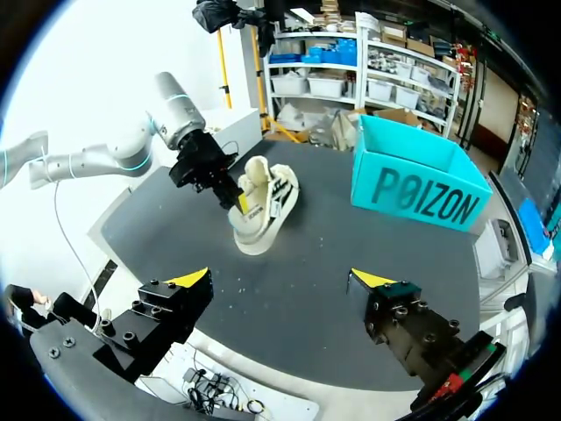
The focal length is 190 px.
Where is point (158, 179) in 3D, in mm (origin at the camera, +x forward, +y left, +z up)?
(613, 489, 116)

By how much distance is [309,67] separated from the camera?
6.118ft

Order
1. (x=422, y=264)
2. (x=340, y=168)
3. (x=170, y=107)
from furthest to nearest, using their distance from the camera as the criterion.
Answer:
(x=340, y=168) > (x=422, y=264) > (x=170, y=107)

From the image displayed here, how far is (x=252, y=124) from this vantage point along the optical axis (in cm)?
64.8

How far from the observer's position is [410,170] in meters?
0.315

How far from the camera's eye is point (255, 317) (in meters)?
0.277

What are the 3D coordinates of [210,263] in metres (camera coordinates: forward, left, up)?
(0.356, 0.147, -0.114)

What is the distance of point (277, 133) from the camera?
240.9cm

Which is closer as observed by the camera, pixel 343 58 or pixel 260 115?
pixel 343 58

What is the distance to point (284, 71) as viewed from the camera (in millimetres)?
2026

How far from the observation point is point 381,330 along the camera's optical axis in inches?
2.50

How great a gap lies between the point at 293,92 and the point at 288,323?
2422mm

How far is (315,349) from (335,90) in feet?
7.647

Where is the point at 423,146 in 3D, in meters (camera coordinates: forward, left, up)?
(0.478, -0.495, 0.215)

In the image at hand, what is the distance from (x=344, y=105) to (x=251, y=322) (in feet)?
8.224

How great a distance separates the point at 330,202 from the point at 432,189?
26.4 centimetres

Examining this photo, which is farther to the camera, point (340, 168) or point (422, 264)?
point (340, 168)

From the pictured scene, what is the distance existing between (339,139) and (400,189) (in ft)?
5.127

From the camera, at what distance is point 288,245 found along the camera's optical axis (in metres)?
0.378

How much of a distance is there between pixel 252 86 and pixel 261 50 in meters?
0.535

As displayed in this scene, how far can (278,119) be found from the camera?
2528mm

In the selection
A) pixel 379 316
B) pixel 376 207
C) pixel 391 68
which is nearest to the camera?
pixel 379 316

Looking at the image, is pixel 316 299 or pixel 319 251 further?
pixel 319 251
